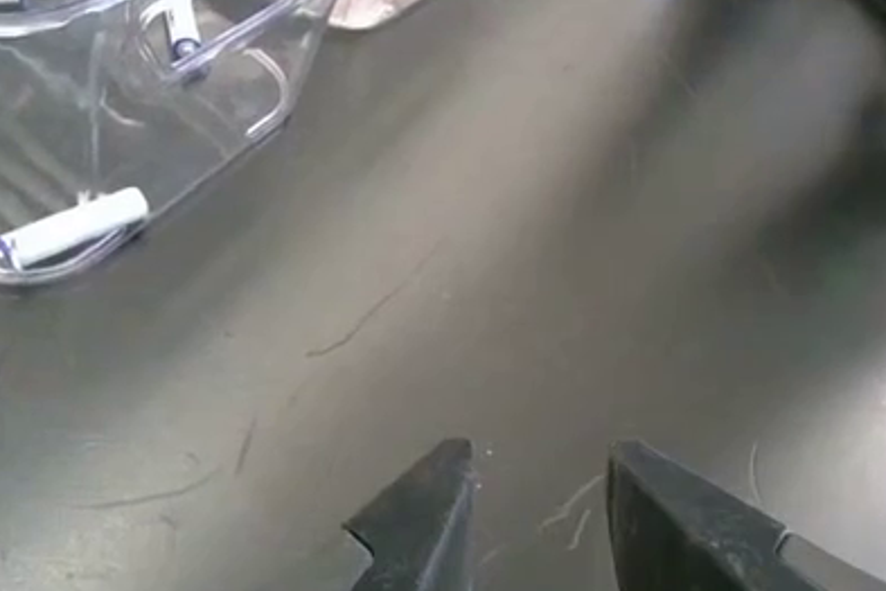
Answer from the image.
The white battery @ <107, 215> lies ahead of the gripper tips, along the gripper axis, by 14 centimeters.
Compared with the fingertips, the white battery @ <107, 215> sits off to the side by 13 centimeters left.
